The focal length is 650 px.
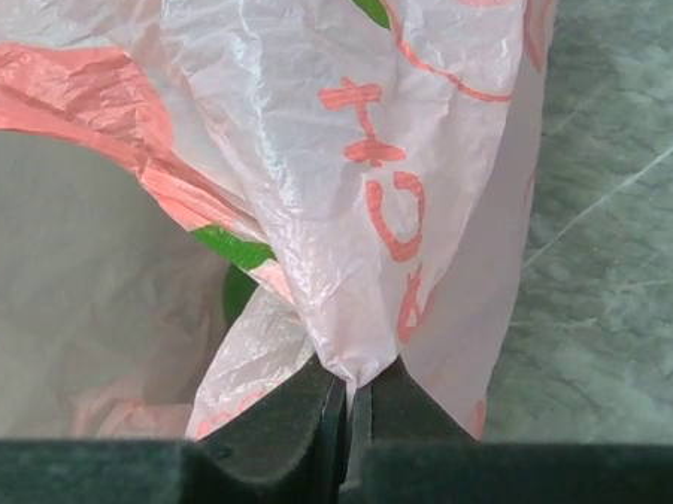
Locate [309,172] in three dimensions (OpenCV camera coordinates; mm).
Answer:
(-5, -14, 115)

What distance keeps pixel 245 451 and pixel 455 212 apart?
2.63 inches

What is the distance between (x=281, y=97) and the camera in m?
0.118

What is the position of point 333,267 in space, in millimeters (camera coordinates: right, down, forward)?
(0, 3, 110)

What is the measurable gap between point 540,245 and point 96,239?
0.209 meters

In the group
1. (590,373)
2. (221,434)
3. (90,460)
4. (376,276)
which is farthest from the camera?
(590,373)

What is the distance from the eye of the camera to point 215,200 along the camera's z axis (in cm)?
13.4

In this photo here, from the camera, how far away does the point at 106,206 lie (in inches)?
12.54

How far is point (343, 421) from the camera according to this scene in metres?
0.090

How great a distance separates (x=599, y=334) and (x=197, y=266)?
0.181m

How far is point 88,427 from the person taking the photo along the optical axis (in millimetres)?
306

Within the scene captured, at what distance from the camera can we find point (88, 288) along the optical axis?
31.6cm

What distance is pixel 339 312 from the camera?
0.357 ft

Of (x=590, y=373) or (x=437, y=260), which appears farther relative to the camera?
(x=590, y=373)

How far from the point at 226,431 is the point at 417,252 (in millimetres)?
50

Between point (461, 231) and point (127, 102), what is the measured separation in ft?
0.253

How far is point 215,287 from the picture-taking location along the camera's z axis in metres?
0.292

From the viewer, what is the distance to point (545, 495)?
0.031 m

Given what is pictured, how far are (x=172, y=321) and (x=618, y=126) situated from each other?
22.3cm

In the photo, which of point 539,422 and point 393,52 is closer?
point 393,52

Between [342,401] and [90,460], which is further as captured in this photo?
[342,401]

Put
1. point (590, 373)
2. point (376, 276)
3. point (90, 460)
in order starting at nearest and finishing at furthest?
point (90, 460), point (376, 276), point (590, 373)

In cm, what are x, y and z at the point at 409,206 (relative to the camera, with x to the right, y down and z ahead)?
(1.4, -0.8, 11.8)
